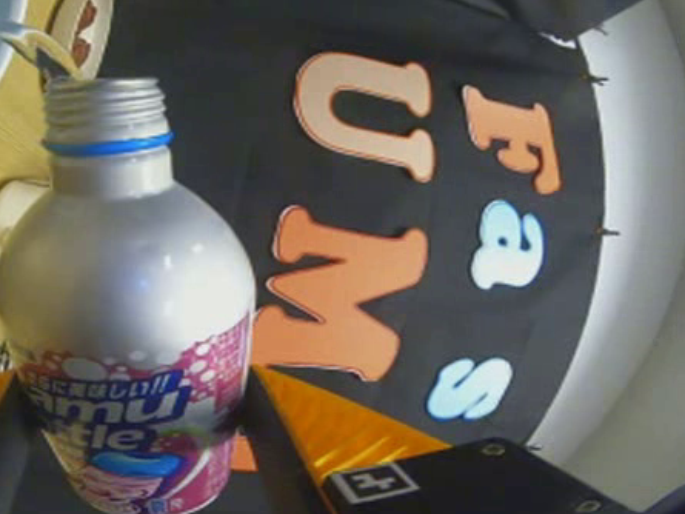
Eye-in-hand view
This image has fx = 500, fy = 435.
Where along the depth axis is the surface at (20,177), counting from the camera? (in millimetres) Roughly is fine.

423

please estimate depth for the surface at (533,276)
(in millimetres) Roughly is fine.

1059

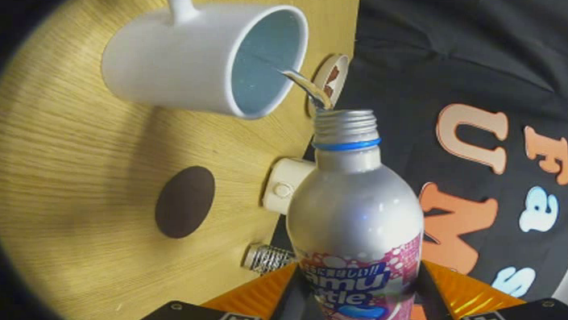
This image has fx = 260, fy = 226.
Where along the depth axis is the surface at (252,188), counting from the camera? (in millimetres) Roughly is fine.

426

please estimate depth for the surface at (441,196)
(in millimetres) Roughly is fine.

723

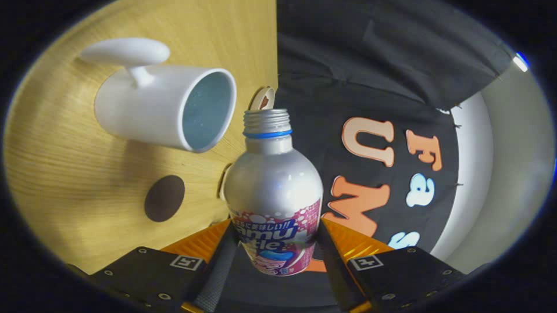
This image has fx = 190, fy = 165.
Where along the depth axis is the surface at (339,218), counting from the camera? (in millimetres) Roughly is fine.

787

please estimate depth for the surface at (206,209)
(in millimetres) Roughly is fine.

399

